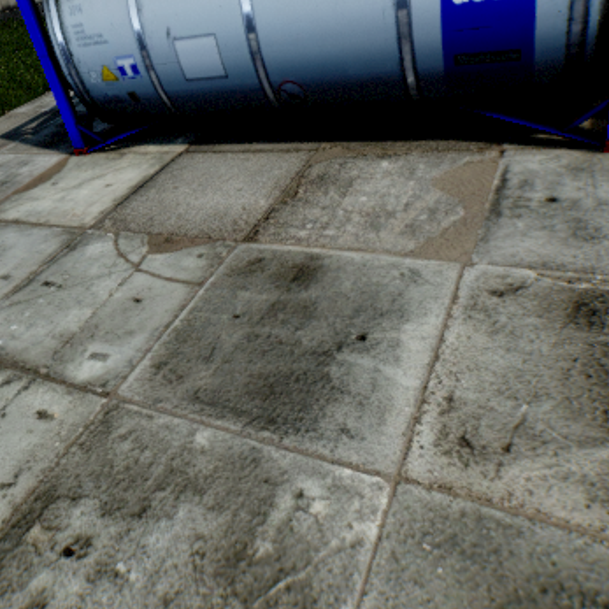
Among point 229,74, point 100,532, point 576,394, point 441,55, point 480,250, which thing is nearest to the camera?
point 100,532

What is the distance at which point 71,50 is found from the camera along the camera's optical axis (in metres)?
6.81

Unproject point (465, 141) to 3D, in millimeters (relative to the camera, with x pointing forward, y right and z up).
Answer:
(6134, 1671, 1758)

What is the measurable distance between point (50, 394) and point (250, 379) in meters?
1.49

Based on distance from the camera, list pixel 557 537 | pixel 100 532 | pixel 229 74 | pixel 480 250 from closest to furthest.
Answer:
pixel 557 537 → pixel 100 532 → pixel 480 250 → pixel 229 74

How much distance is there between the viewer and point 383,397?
3536mm

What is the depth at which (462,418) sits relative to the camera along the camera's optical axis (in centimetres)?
335

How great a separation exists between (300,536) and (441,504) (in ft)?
2.29

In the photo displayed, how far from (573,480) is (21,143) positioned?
9418 millimetres

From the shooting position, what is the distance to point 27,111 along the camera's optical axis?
1082cm

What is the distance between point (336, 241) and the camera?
16.3 feet

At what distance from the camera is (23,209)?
6.69 m

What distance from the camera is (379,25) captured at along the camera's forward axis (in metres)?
5.39

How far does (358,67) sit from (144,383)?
13.0 ft

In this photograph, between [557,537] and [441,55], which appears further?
[441,55]

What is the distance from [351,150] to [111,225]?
286 cm

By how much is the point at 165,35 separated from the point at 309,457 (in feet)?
17.2

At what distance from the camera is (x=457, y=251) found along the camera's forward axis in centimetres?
459

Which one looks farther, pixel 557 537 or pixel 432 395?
pixel 432 395

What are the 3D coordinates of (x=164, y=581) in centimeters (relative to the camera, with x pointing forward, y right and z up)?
(280, -70, -133)

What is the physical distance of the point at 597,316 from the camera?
12.6ft

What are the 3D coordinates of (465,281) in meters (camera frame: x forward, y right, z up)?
(4.29, 1.13, 0.19)

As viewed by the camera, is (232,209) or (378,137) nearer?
(232,209)
